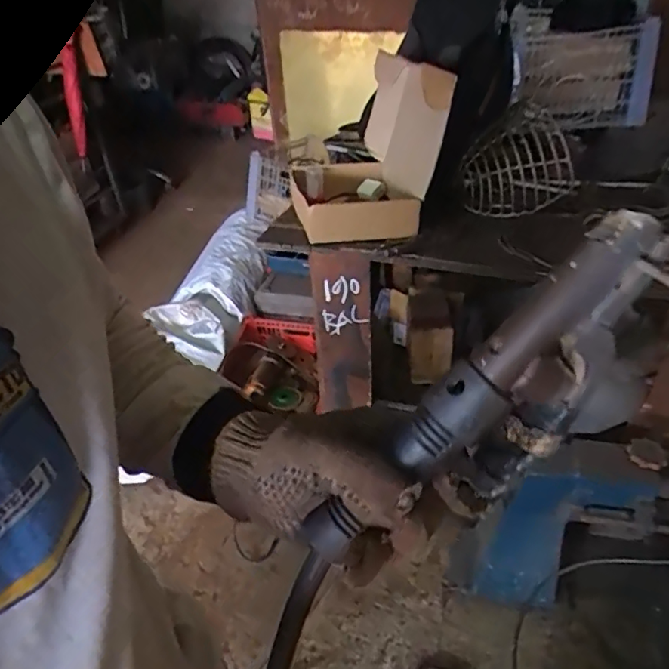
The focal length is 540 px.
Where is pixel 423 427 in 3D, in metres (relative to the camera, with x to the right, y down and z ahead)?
(0.045, 0.047, 0.273)

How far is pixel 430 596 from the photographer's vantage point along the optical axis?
1.264 meters

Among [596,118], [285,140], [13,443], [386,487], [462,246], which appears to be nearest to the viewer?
[13,443]

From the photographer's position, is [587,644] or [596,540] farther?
[587,644]

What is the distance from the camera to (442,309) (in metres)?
1.502

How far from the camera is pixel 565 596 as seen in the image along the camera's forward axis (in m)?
1.254

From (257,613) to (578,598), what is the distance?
0.747 metres

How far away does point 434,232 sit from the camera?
1.072 m

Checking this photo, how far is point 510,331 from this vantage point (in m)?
0.274

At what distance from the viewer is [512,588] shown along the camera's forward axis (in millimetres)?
1207

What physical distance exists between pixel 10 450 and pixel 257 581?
1.251 meters

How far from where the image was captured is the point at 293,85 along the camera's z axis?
186.5cm

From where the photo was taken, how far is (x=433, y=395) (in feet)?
0.896

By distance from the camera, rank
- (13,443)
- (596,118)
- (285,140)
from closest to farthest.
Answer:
1. (13,443)
2. (596,118)
3. (285,140)

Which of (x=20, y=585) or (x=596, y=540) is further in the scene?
(x=596, y=540)

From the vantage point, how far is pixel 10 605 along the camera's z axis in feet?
0.675

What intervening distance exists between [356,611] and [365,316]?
688 mm

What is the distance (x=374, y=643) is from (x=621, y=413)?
2.359 feet

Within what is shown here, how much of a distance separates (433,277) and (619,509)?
100.8 centimetres

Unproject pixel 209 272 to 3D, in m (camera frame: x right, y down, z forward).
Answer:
(-0.368, -0.181, 1.591)

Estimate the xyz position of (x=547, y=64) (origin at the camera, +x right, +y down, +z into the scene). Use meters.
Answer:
(0.437, -0.553, 1.106)

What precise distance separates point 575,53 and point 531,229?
1.091ft

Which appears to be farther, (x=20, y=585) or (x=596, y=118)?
(x=596, y=118)
